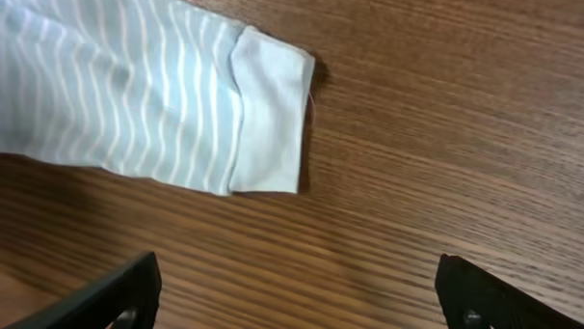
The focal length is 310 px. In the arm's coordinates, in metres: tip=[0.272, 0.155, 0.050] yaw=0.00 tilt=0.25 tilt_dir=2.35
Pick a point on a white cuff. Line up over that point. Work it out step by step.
White cuff: pixel (273, 67)
Spot straight below the gripper: (328, 193)
Offset right in the image ≈ -0.025 m
Offset up in the image ≈ 0.060 m
Image right, in the arm's axes = (cos(yaw), sin(yaw)) = (cos(0.00), sin(0.00)) = (1.000, 0.000)
Image up, in the arm's axes = (-sin(yaw), cos(yaw)) = (0.000, 1.000)
Move = offset right × image right + offset up × image up = -0.025 × (1.000, 0.000) + 0.060 × (0.000, 1.000) = (-0.025, 0.060) m
Target = tip + move = (0.272, 0.155) + (-0.025, 0.060) = (0.247, 0.215) m
Distance to move = √((-0.025)² + 0.060²) = 0.065 m
Lined up to begin with (within 0.02 m)? 0.065 ≥ 0.02, so no
